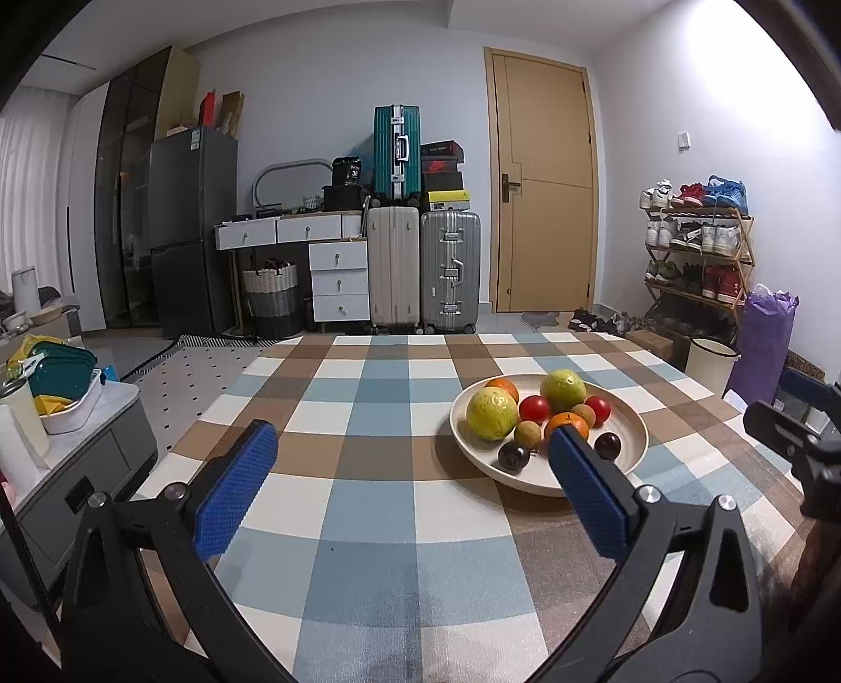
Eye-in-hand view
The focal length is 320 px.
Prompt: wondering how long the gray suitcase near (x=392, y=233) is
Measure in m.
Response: 0.699 m

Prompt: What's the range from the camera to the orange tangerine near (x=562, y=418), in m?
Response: 0.255 m

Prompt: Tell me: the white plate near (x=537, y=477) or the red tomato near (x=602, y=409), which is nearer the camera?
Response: the white plate

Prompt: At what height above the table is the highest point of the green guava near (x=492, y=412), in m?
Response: 0.051 m

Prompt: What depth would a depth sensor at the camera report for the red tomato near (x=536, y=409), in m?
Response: 0.294 m

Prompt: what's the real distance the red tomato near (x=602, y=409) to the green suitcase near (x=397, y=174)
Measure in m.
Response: 1.733 m

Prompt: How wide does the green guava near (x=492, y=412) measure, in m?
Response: 0.046 m

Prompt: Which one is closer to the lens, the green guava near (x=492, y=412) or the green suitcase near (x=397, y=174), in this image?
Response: the green guava

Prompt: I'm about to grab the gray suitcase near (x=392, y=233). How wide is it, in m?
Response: 0.291 m

